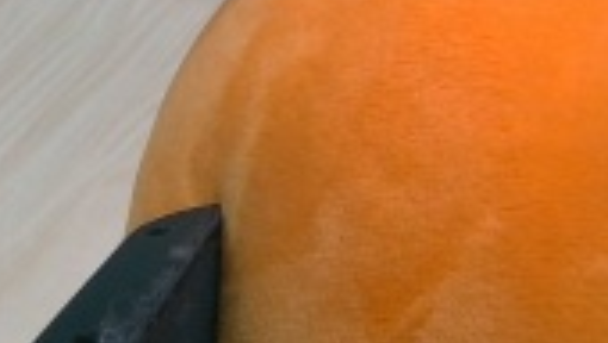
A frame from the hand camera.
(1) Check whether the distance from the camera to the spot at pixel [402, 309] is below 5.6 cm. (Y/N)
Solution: N
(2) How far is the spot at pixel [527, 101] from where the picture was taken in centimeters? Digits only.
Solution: 7.6
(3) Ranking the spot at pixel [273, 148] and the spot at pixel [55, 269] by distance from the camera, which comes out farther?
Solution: spot at pixel [55, 269]
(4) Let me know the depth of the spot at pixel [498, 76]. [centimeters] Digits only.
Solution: 7.7
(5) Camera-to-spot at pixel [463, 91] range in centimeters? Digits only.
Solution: 7.7
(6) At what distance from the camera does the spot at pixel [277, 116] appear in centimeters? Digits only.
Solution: 8.5
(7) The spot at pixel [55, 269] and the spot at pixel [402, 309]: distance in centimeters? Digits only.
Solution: 16.1
